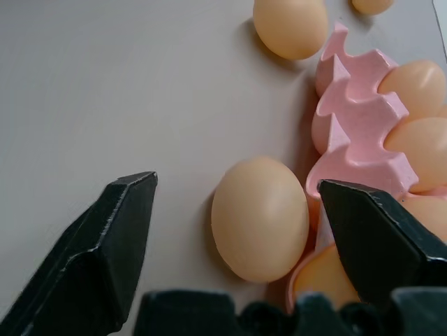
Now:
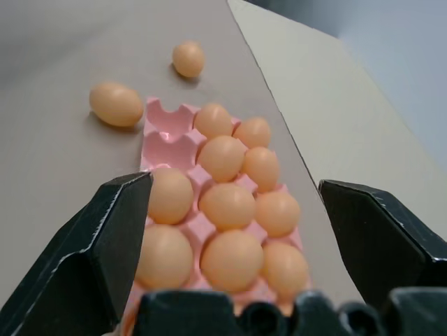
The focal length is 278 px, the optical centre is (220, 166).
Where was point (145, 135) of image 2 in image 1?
[334, 81]
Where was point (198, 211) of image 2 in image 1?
hidden
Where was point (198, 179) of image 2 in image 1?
[404, 177]
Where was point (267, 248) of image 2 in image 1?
out of view
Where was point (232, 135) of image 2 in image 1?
[425, 117]
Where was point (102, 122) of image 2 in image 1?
[258, 43]
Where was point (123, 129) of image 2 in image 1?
[282, 64]
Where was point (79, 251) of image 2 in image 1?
on the gripper
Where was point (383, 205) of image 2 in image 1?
on the gripper
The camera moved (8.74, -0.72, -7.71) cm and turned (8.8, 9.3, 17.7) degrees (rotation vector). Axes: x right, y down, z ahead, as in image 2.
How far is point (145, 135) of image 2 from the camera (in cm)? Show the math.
Same point in image 1: (334, 81)
Lens distortion: small
Corrected for the turn = (334, 81) rotated by (-8.8, -9.3, -17.7) degrees = (259, 107)
Disparity in x = 259 - 145 = 114 px
Pixels from centre = 259 - 220 = 39 px
Depth = (focal length * move right - pixels from centre * move ahead) / disparity = (278 * 8.74 - 39 * (-7.71)) / 114 = (2429.72 - (-300.69)) / 114 = 2730.41 / 114 = 24.0 cm
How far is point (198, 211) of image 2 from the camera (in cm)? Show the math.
Same point in image 1: hidden, so can't triangulate
Depth by eye ≈ 21.5 cm
